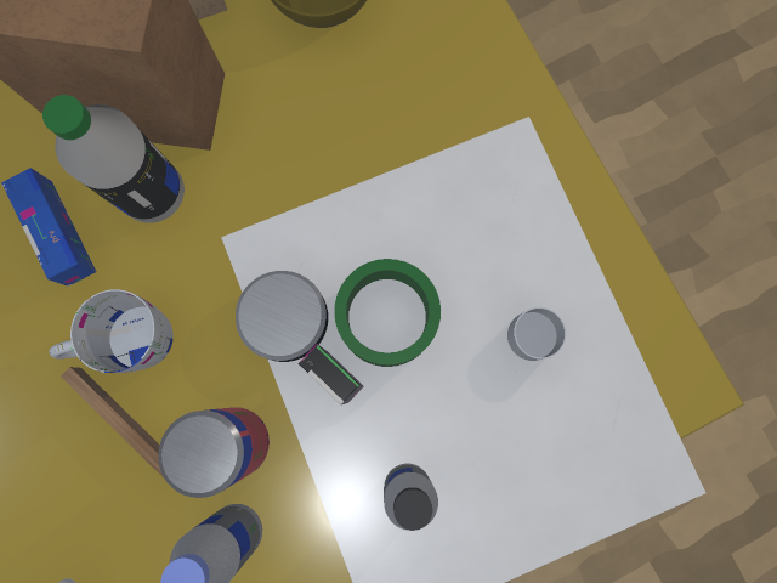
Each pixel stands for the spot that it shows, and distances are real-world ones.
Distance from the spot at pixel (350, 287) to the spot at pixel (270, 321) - 8.2 cm
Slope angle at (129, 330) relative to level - 0 degrees
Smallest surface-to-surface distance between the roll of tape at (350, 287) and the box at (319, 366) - 1.6 cm
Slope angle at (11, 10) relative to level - 0 degrees
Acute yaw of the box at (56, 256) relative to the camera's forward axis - 32 degrees
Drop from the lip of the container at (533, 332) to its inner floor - 2.8 cm
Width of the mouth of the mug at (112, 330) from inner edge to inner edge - 7.1 cm
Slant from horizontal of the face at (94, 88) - 90 degrees
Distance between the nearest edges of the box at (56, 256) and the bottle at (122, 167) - 5.0 cm
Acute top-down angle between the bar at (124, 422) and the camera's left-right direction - 42 degrees
